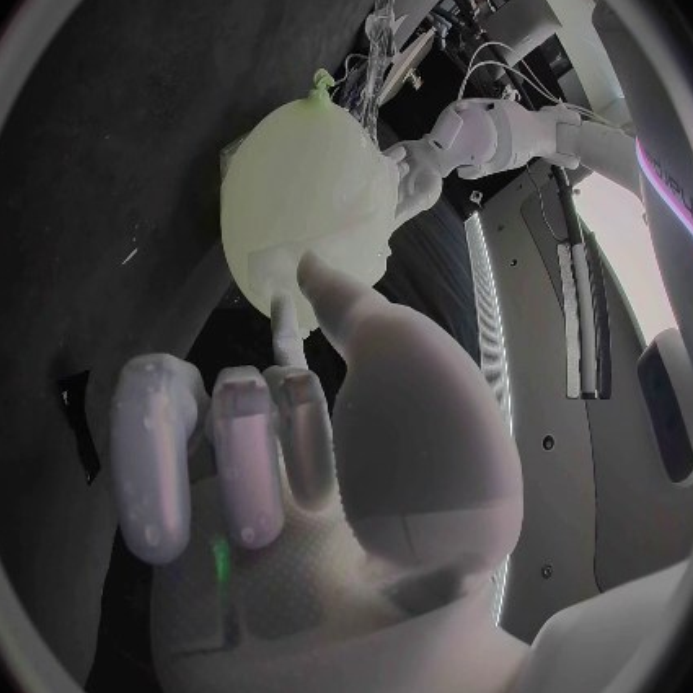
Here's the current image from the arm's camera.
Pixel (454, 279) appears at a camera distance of 165 cm.
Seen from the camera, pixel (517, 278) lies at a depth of 148 cm.
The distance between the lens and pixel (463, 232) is 218 cm.
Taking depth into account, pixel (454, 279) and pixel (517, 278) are 57 cm apart.
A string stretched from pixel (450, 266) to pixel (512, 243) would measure 68 cm.
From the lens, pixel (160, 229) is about 11 cm away.
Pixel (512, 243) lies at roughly 159 cm from the camera.
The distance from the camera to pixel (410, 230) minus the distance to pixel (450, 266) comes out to -22 cm.
